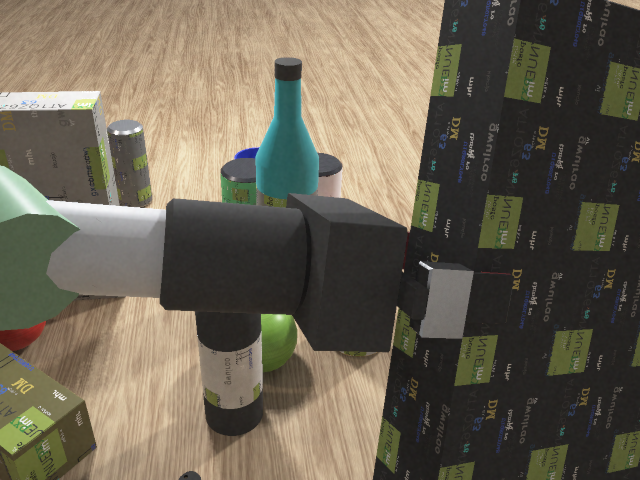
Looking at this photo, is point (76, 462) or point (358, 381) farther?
point (358, 381)

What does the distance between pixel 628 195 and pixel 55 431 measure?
1.606ft

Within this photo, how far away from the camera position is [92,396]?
0.64 meters

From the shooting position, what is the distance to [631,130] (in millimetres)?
303

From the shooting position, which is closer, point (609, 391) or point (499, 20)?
point (499, 20)

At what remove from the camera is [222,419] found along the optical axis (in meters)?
0.59

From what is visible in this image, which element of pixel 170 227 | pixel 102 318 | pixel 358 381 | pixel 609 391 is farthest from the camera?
pixel 102 318

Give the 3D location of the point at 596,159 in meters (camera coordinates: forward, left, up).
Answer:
(0.296, -0.137, 0.040)

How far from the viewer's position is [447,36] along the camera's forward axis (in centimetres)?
29.8

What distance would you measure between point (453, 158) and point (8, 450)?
0.44m

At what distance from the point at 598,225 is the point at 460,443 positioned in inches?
5.16

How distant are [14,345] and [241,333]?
0.30m

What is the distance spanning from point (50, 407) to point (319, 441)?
255 millimetres

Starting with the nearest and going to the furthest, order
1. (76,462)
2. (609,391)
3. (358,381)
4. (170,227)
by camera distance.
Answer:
(170,227) → (609,391) → (76,462) → (358,381)

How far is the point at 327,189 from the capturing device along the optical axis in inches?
34.20

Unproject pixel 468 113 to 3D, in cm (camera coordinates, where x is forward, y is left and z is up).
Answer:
(28.2, -7.0, 6.0)

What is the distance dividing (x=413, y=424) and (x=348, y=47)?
162.7 cm

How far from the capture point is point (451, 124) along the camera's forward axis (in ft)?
0.96

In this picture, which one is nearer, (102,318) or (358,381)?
(358,381)

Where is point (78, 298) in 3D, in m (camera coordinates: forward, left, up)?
(0.767, 0.309, -0.075)

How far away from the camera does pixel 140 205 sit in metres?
0.96

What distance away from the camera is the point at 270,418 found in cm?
62.2

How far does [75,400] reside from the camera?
1.794ft
